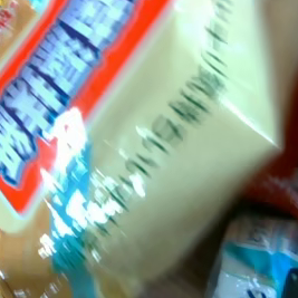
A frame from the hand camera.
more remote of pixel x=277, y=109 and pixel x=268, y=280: pixel x=268, y=280
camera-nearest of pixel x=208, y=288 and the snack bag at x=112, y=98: the snack bag at x=112, y=98
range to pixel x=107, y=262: 93 millimetres
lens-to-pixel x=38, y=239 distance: 100 millimetres
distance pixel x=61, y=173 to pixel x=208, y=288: 84 millimetres
